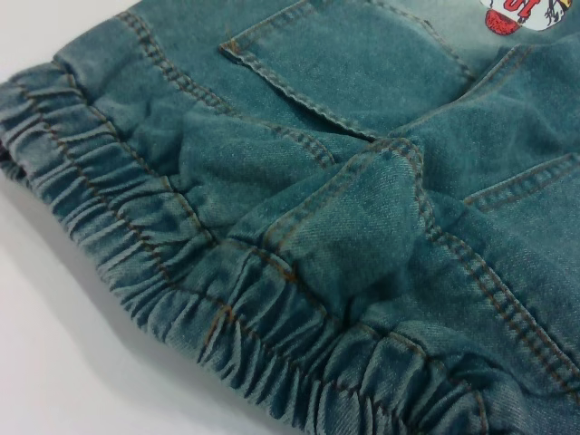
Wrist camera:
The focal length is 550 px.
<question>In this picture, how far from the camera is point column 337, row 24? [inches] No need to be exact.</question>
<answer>13 in.</answer>
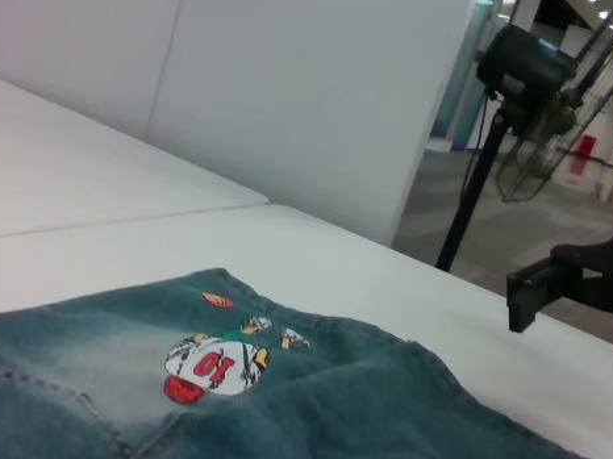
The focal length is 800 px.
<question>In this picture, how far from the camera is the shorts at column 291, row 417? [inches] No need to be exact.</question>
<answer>17 in.</answer>
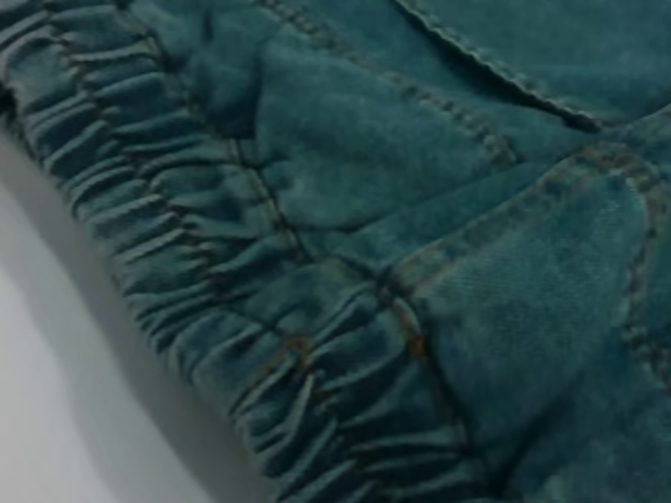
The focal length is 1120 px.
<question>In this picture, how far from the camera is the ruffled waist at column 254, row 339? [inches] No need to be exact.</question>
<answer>10 in.</answer>
